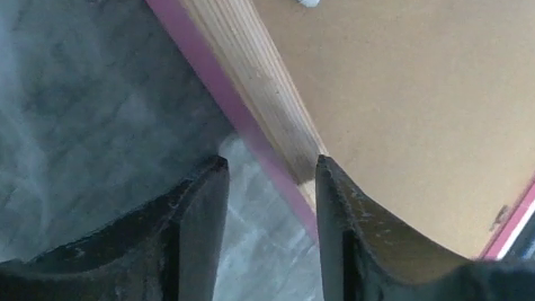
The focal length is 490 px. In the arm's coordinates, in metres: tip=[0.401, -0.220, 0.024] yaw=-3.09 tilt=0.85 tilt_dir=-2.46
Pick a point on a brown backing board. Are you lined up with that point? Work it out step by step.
Brown backing board: pixel (448, 54)
Going straight down, the gripper lands at: (267, 162)
Error right in the picture ≈ 0.110 m
Error up in the picture ≈ 0.009 m
Picture right, in the arm's axes = (cos(yaw), sin(yaw)) = (cos(-3.09), sin(-3.09)) = (-0.999, -0.052)
Picture up, in the arm's axes = (-sin(yaw), cos(yaw)) = (0.052, -0.999)
Move = error right * picture right + error up * picture up = 0.110 * (-0.999, -0.052) + 0.009 * (0.052, -0.999) = (-0.109, -0.015) m
Goal = tip + move = (0.401, -0.220) + (-0.109, -0.015) = (0.292, -0.235) m
Length of the move = sqrt((-0.109)^2 + (-0.015)^2) = 0.110 m
Lined up (within 0.02 m)? 0.110 >= 0.02, so no
